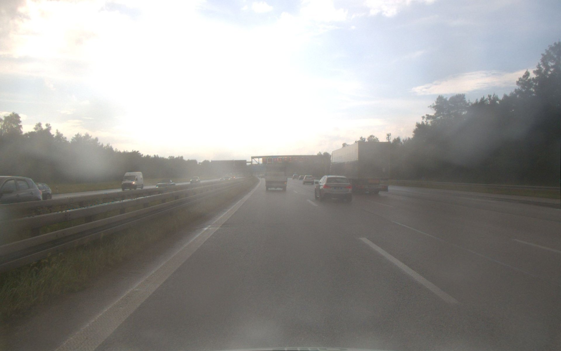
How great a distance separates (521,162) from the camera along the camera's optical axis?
5905 cm

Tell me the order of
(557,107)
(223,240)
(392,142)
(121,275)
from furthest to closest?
(557,107), (392,142), (223,240), (121,275)

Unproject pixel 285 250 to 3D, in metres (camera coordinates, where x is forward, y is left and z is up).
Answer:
(8.94, -0.01, -1.40)

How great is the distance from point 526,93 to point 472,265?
223 feet

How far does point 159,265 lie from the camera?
7.54 meters

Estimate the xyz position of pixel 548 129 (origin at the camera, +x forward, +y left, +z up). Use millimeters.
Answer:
(51868, -29015, 4481)

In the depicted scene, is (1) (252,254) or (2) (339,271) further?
(1) (252,254)

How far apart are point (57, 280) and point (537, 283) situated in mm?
6288

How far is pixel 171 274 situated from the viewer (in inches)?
263

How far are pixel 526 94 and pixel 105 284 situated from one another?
236 ft

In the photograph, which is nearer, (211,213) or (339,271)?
(339,271)

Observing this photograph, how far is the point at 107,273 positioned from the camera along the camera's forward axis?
6.84 metres

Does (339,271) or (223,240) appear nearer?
(339,271)

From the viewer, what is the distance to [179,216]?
45.2 feet

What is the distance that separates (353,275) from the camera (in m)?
6.82

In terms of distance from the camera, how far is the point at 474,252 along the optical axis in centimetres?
897

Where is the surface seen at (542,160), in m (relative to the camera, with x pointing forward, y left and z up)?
(50.08, -27.28, 1.26)

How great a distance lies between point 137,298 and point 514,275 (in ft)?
17.1

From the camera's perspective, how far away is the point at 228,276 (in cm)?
682

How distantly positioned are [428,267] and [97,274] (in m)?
4.94

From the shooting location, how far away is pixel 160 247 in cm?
950

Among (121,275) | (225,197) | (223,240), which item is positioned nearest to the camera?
(121,275)

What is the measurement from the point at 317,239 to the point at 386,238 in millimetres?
1710
